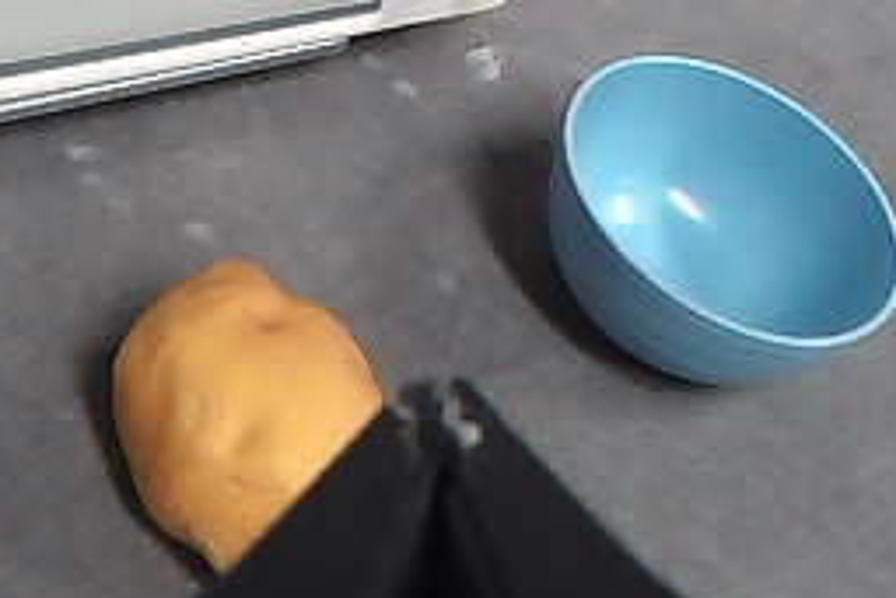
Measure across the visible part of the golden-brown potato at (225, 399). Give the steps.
Physical size ~ 6.6 cm
Opposite edges: (136, 494), (317, 303)
Size in the image = sqrt((317 - 136)**2 + (494 - 303)**2) = 263 px
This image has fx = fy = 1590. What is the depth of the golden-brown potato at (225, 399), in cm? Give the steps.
Distance from the camera = focal length * physical size / size in the image = 1590 * 6.6 / 263 = 39.9 cm
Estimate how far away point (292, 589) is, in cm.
9.4
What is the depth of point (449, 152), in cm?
56.5
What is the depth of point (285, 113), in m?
0.55
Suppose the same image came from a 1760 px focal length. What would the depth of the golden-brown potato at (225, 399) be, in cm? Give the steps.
Distance from the camera = focal length * physical size / size in the image = 1760 * 6.6 / 263 = 44.2 cm
